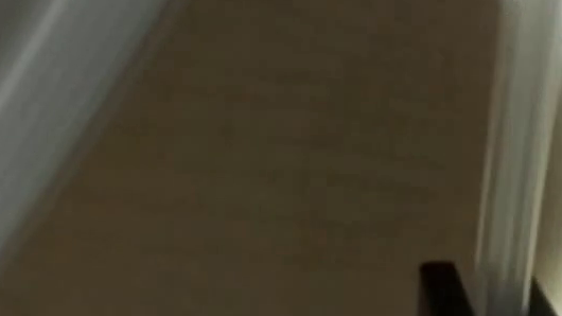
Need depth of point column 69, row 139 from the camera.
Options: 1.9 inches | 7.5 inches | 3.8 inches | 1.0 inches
7.5 inches
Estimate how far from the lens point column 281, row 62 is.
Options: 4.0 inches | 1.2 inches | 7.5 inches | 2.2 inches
7.5 inches
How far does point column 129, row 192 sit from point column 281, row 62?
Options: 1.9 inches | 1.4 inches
1.9 inches
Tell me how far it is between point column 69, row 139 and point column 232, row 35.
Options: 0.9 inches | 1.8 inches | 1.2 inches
1.8 inches
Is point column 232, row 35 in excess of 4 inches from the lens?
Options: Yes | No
Yes
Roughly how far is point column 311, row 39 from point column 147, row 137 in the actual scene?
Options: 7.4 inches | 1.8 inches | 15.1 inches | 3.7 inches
1.8 inches
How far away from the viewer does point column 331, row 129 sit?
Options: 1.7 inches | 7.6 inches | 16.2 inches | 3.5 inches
7.6 inches
